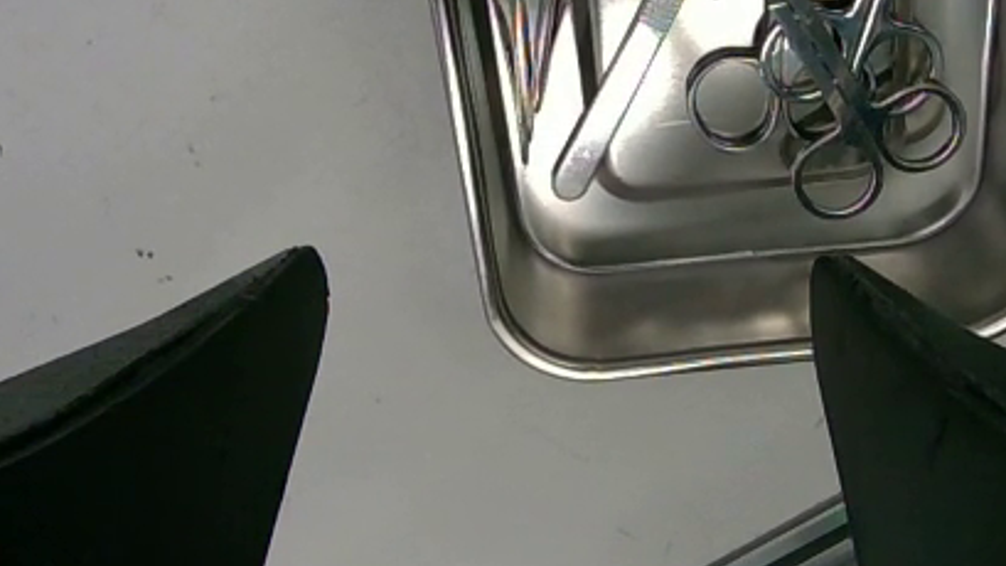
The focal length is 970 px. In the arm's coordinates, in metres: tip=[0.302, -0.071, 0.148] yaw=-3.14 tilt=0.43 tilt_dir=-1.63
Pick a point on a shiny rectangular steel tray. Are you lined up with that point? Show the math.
Shiny rectangular steel tray: pixel (670, 271)
Spot straight below the gripper: (577, 15)
Error right in the image ≈ 0.028 m
Error up in the image ≈ -0.082 m
Image right, in the arm's axes = (cos(yaw), sin(yaw)) = (cos(-3.14), sin(-3.14)) = (-1.000, -0.002)
Image up, in the arm's axes = (-sin(yaw), cos(yaw)) = (0.002, -1.000)
Move = error right · image right + error up · image up = 0.028 · (-1.000, -0.002) + (-0.082) · (0.002, -1.000) = (-0.028, 0.082) m
Target = tip + move = (0.302, -0.071) + (-0.028, 0.082) = (0.274, 0.011) m
Distance to move = √((-0.028)² + 0.082²) = 0.087 m
Lined up (within 0.02 m)? 0.087 ≥ 0.02, so no
